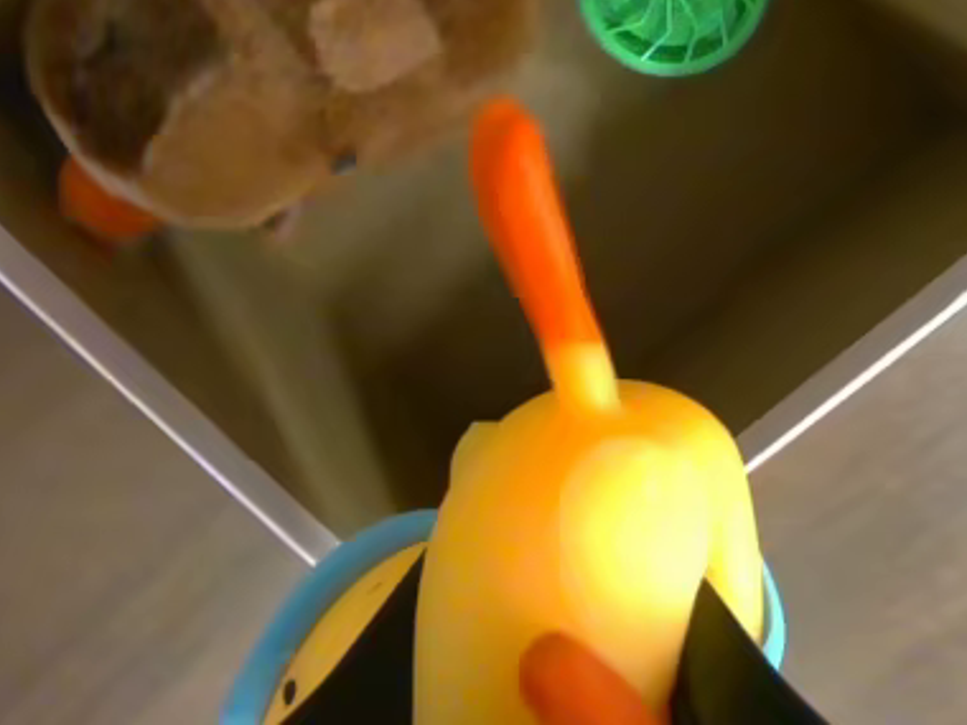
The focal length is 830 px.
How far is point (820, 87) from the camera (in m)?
0.250
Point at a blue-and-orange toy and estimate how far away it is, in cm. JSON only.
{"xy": [586, 543], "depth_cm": 6.8}
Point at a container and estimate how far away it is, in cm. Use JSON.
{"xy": [818, 186], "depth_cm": 25.7}
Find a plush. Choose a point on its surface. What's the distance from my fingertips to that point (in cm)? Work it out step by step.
Where the fingertips would meet: at (560, 562), depth ≈ 9.5 cm
Plush: at (286, 21), depth ≈ 16.4 cm
Forward = object depth − fingertip depth = 16.4 − 9.5 = 6.9 cm
Right of the fingertips ≈ -5.5 cm
Down from the fingertips ≈ -8.3 cm
Total distance = √(forward² + right² + down²) = √(6.9² + (-5.5)² + (-8.3)²) = 12.1 cm
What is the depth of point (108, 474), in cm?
29.4
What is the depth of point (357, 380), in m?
0.261
